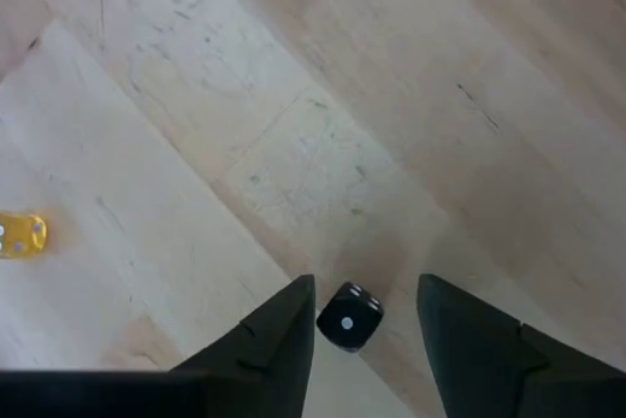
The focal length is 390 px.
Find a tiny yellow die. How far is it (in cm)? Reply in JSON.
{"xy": [9, 235], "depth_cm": 12.2}
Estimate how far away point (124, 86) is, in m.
0.12
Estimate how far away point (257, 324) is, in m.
0.07
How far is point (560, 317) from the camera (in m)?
0.10
